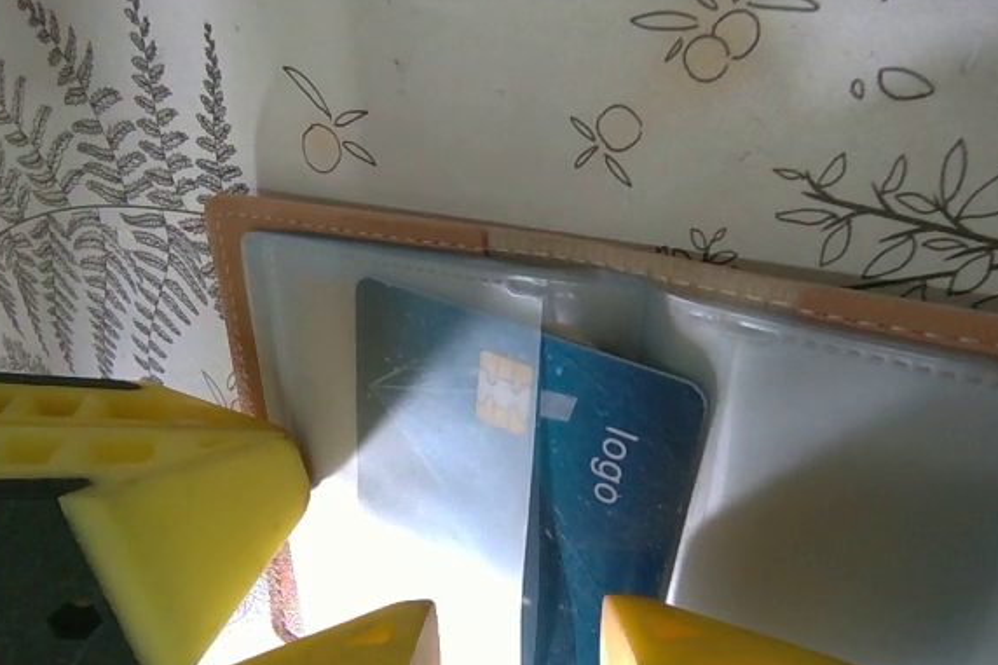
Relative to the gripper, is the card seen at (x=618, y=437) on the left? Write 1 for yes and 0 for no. 0
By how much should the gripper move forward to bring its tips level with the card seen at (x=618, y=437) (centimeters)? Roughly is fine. 1 centimeter
